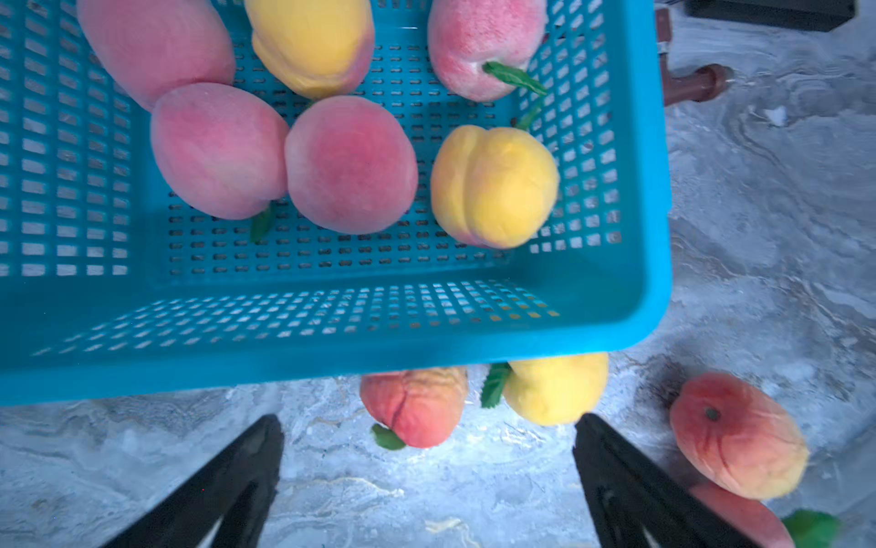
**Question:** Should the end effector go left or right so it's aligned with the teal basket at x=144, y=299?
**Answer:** left

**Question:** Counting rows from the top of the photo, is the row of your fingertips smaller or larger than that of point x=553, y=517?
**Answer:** smaller

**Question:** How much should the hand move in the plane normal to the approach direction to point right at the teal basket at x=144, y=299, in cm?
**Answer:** left: 19.5cm, then down: 2.9cm

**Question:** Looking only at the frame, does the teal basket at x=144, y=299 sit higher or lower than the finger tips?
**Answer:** higher

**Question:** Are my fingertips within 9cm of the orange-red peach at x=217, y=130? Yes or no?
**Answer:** no

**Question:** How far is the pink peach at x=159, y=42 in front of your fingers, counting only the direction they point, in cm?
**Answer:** 14.1cm

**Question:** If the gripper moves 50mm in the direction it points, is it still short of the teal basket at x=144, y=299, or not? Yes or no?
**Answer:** yes

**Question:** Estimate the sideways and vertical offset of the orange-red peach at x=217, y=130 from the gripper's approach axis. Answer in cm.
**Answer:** left: 11.1cm, then up: 7.2cm

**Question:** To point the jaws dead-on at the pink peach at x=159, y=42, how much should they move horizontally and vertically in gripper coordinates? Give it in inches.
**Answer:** left: 6.0in, then up: 4.4in

